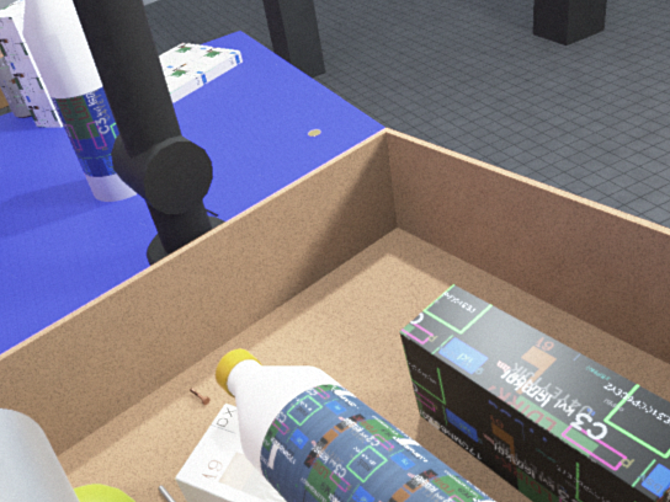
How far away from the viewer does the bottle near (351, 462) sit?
12.5 inches.
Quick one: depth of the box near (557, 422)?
Its depth is about 14.9 inches.
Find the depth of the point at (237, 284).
It's about 23.2 inches away.
